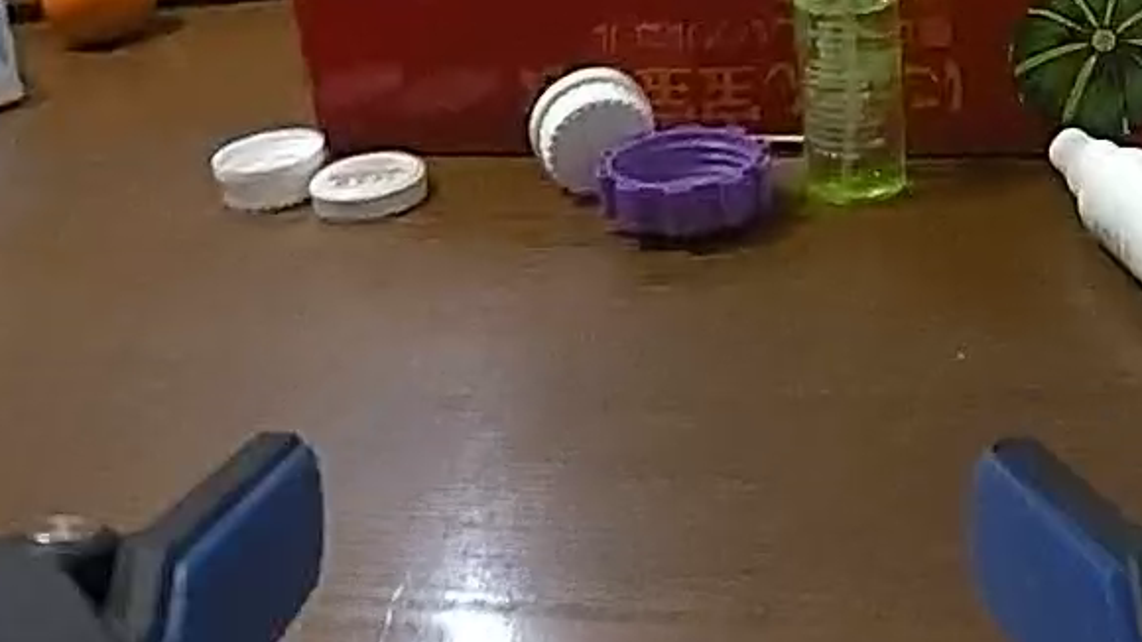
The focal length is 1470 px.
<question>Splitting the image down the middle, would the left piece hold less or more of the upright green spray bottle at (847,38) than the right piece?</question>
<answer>less</answer>
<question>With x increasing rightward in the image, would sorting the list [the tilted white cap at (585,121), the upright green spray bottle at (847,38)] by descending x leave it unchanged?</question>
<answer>no</answer>
